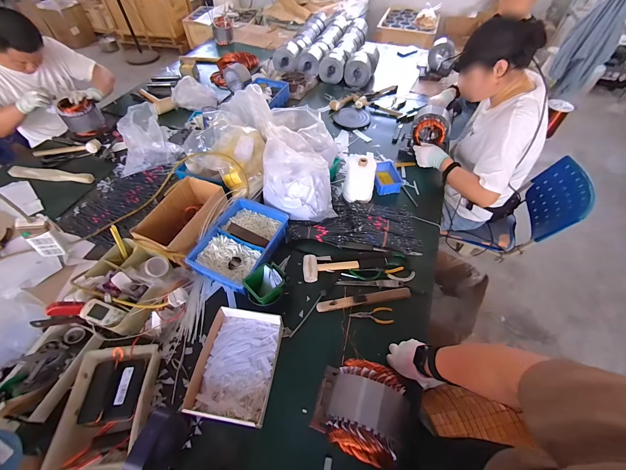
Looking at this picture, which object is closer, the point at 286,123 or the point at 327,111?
the point at 286,123

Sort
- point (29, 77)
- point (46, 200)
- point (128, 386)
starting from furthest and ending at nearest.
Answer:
point (29, 77) → point (46, 200) → point (128, 386)

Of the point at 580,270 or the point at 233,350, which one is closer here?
the point at 233,350

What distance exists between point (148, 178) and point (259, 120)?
20.29 inches

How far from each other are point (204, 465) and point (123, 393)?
245mm

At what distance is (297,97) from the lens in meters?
1.549

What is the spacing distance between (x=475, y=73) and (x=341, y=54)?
0.949 metres

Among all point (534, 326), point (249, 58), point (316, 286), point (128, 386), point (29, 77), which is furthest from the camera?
point (249, 58)

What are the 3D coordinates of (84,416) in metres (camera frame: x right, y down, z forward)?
(-0.511, 0.406, 0.613)

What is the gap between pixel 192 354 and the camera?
734mm

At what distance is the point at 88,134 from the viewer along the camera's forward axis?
50.40 inches

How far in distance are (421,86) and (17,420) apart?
2.151 m

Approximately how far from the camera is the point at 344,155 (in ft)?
4.109

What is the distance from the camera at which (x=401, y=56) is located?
1.977 metres

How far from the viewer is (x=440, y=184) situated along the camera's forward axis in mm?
1122

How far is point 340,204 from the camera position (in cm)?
100.6

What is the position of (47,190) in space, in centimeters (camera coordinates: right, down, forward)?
(-107.1, -17.9, 110.5)

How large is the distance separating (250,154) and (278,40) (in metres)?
1.710

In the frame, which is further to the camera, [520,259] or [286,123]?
[520,259]

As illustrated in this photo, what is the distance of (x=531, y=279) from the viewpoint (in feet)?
5.722

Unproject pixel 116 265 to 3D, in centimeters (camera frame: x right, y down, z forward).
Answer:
(-55.9, 8.7, 78.1)

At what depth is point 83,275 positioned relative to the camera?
0.720 m

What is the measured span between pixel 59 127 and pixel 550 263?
2.920 m
